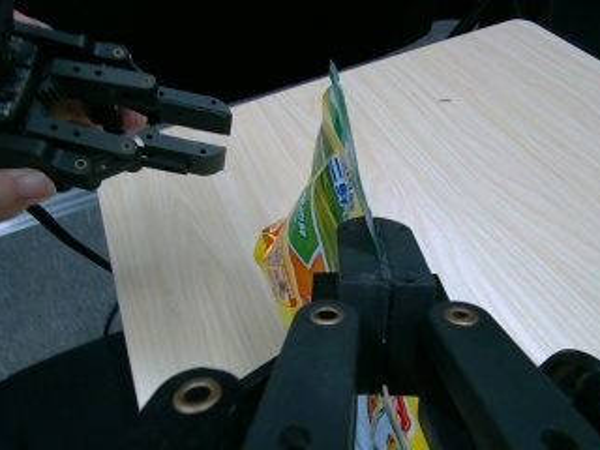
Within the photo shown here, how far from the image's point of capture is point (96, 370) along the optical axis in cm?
39.3

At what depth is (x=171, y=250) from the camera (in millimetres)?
363

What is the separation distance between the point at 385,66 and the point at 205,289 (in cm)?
35.5

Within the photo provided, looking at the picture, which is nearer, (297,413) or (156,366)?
(297,413)

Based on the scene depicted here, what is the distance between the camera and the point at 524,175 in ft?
1.226

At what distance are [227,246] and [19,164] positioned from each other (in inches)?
6.89

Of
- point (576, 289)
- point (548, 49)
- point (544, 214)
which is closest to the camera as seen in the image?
point (576, 289)

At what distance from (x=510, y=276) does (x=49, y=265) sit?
118.4 cm

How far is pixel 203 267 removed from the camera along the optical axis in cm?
34.8

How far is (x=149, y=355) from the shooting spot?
0.306m

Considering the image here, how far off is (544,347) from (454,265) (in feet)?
0.286

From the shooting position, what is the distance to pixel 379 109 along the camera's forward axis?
0.455 meters

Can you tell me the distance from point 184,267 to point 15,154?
16.9cm

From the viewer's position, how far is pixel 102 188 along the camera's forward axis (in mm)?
420

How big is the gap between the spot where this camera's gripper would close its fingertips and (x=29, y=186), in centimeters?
18.5

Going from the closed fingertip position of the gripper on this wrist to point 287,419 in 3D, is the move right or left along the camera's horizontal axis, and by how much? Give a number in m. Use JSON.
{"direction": "left", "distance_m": 0.020}

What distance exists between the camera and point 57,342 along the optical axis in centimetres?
100.0

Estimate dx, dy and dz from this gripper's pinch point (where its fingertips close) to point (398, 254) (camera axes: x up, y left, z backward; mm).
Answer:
(0, -3, 22)

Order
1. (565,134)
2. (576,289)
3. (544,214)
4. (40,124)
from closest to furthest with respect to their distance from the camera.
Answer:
1. (40,124)
2. (576,289)
3. (544,214)
4. (565,134)

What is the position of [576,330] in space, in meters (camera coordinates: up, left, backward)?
(-0.077, -0.201, -0.278)

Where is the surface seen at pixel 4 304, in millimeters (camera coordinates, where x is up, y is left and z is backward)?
(-200, 736, -1083)

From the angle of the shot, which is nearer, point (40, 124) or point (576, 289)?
point (40, 124)

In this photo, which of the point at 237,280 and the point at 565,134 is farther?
the point at 565,134

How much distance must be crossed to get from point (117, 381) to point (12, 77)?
0.278 metres

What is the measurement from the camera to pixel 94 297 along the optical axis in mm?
1068

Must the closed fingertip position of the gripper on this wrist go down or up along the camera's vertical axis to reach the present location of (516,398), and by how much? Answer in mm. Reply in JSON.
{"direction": "down", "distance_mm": 16}

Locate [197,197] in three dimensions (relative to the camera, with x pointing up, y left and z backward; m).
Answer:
(0.026, 0.096, -0.398)
